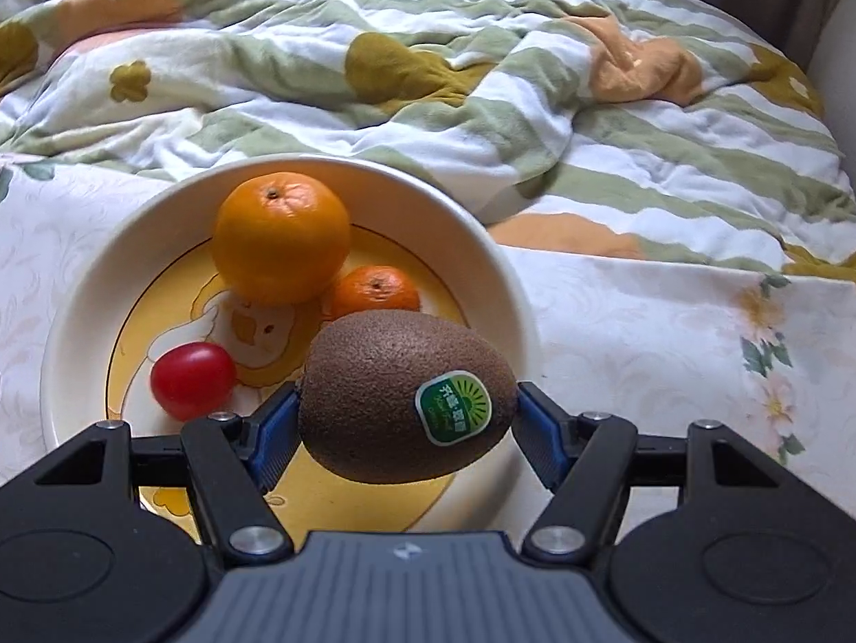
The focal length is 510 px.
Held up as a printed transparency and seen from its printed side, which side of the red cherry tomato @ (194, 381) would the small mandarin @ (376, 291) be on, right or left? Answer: Right
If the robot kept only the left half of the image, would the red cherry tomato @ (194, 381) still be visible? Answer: Yes
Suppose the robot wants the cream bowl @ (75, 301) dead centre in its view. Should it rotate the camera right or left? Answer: Left
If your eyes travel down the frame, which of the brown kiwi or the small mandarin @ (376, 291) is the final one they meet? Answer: The brown kiwi
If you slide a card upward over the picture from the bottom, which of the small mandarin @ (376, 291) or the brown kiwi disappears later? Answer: The small mandarin
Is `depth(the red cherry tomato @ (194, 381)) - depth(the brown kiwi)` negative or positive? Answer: Positive
